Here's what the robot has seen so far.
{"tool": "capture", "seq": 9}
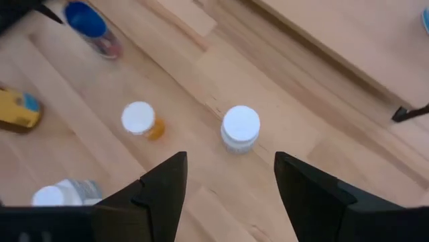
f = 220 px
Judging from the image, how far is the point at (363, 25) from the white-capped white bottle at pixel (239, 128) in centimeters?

26.9

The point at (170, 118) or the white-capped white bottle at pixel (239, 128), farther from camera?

point at (170, 118)

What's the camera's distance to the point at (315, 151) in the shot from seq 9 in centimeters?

33.4

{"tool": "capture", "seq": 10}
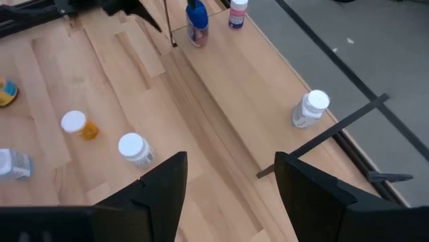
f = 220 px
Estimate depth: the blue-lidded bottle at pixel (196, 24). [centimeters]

46.2

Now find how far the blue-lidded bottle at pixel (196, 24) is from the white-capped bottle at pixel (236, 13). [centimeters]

11.0

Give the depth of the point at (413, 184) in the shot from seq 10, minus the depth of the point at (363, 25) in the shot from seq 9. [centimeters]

95.7

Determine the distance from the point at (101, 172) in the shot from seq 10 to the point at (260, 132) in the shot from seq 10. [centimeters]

34.1

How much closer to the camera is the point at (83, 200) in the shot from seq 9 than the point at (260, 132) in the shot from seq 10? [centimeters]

16.2

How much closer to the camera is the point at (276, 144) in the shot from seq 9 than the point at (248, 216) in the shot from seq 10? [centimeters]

9.1

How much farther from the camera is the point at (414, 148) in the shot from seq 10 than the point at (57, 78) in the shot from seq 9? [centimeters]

98.0

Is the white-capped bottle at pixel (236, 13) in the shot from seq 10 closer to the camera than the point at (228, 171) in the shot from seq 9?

no

